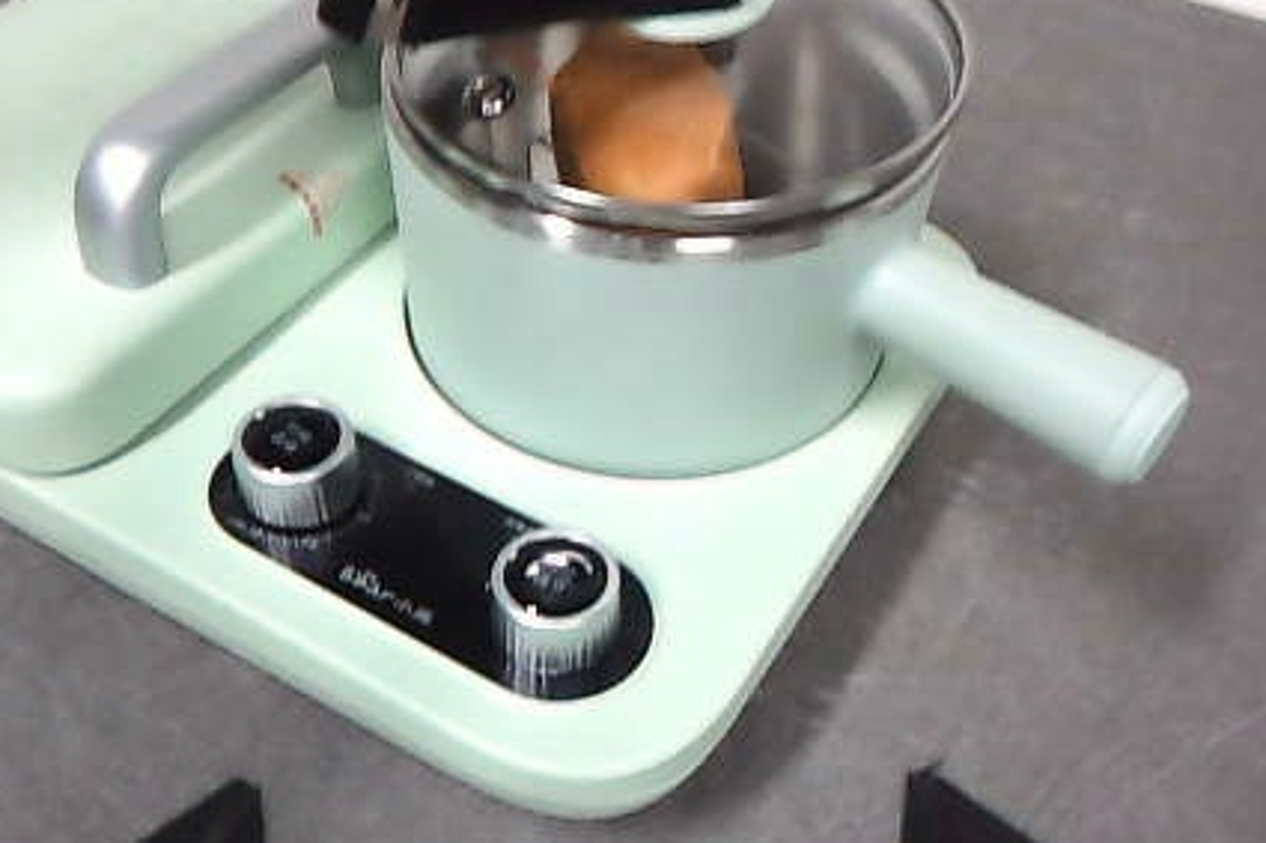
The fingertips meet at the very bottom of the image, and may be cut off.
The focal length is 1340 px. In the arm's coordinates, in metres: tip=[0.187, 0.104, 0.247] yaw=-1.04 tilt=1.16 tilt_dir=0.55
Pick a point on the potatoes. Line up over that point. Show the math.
Potatoes: at (647, 117)
Where the gripper would land: below the picture
Error right in the picture ≈ 0.013 m
Error up in the picture ≈ 0.260 m
Picture right, in the arm's axes = (cos(yaw), sin(yaw)) = (cos(-1.04), sin(-1.04)) = (0.506, -0.862)
Picture up, in the arm's axes = (-sin(yaw), cos(yaw)) = (0.862, 0.506)
Move = error right · picture right + error up · picture up = 0.013 · (0.506, -0.862) + 0.260 · (0.862, 0.506) = (0.231, 0.120) m
Goal = tip + move = (0.187, 0.104) + (0.231, 0.120) = (0.418, 0.224) m
Length of the move = √(0.231² + 0.120²) = 0.260 m
Lined up to begin with (within 0.02 m)? 0.260 ≥ 0.02, so no
